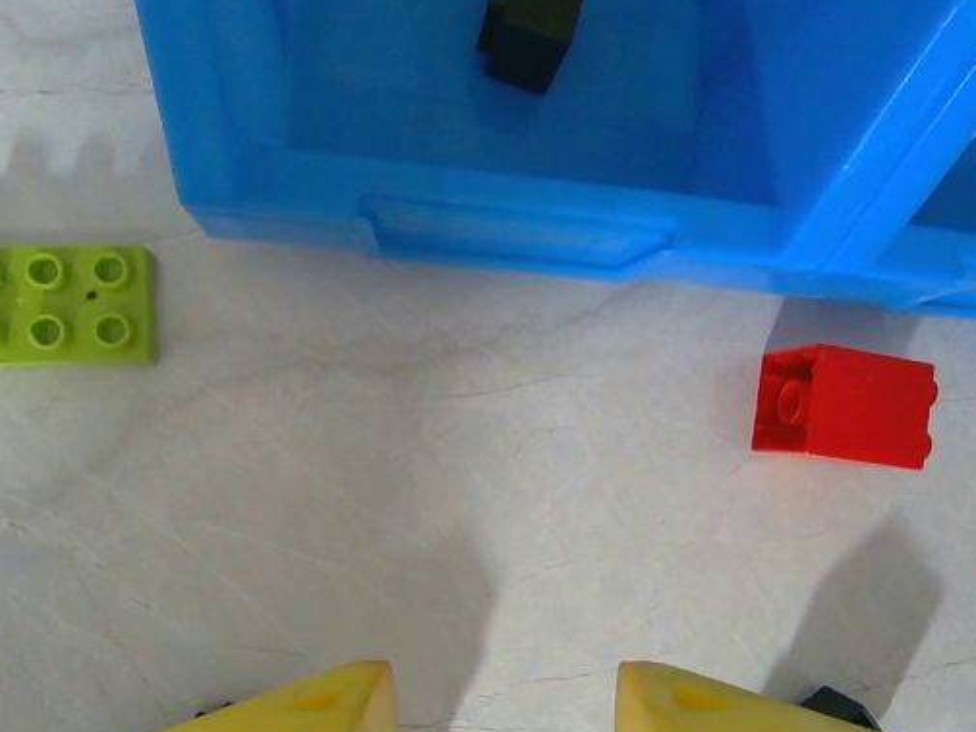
**Question:** How wide does the small red cube-like brick at pixel column 845, row 408 measure? [mm]
**Answer:** 32 millimeters

**Question:** Can you estimate how far the flat lime green eight-stud plate at pixel column 20, row 304 is from the small red cube-like brick at pixel column 845, row 408? [mm]
**Answer:** 226 millimeters

